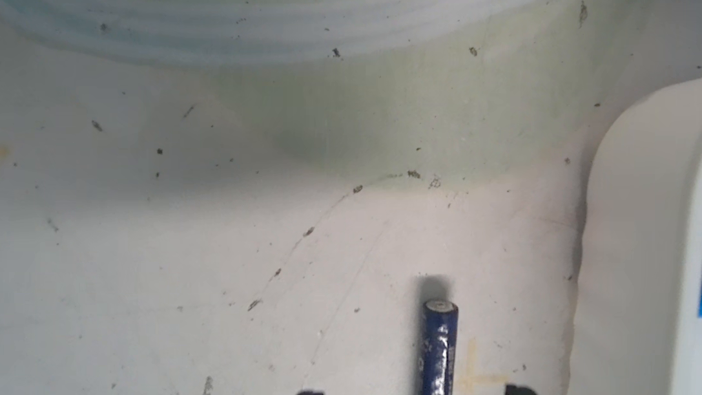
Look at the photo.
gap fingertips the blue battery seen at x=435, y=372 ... 2.6 inches
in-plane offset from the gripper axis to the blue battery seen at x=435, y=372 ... 0.3 inches right, 2.0 inches down
